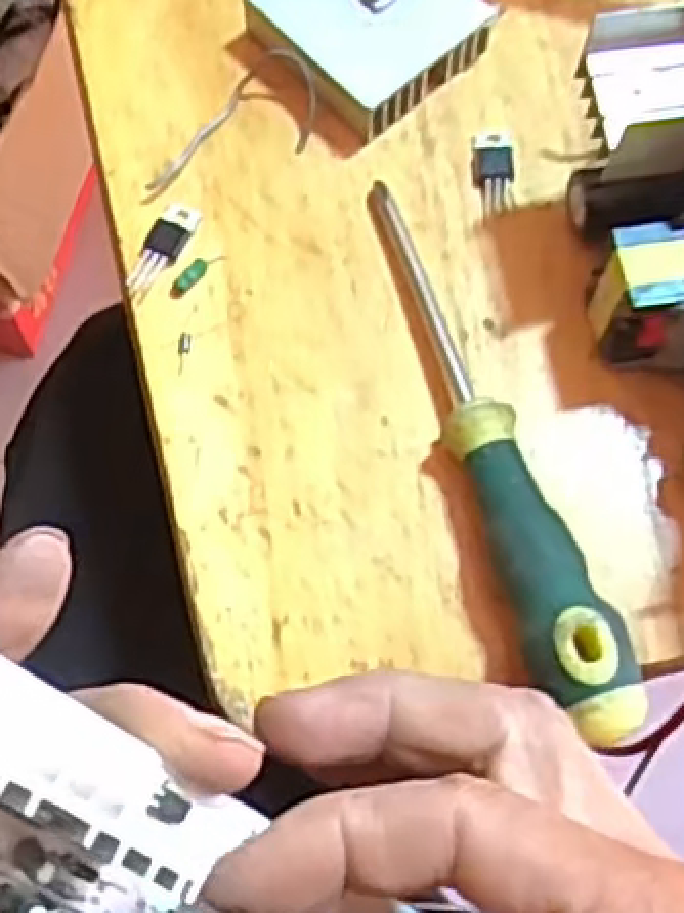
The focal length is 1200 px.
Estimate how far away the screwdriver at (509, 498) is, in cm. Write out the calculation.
Opposite edges: (370, 195), (638, 733)
Physical size across the line of sight ≈ 14.6 cm
Size in pixels = √((638 - 370)² + (733 - 195)²) = 601 px
Depth = focal length × physical size / size in pixels = 1200 × 14.6 / 601 = 29.2 cm
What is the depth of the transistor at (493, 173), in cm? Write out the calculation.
Opposite edges: (491, 133), (494, 213)
Physical size across the line of sight ≈ 2.2 cm
Size in pixels = √((494 - 491)² + (213 - 133)²) = 80 px
Depth = focal length × physical size / size in pixels = 1200 × 2.2 / 80 = 33.0 cm
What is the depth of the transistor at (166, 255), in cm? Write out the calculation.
Opposite edges: (186, 207), (134, 300)
Physical size across the line of sight ≈ 2.9 cm
Size in pixels = √((186 - 134)² + (300 - 207)²) = 107 px
Depth = focal length × physical size / size in pixels = 1200 × 2.9 / 107 = 32.5 cm
